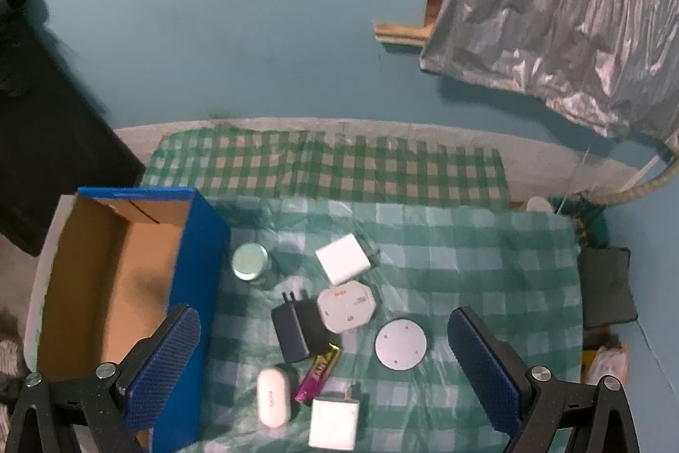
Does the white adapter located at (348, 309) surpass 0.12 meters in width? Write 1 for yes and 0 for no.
0
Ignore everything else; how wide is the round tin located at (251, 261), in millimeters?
It's about 44 millimeters across.
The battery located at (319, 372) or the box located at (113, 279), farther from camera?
I think the box.
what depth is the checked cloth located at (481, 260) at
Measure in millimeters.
The checked cloth located at (481, 260) sits about 349 millimeters away.
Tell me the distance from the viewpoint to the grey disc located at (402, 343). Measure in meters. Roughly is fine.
Around 0.30 meters.
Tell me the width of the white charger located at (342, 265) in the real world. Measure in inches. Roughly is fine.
It measures about 2 inches.
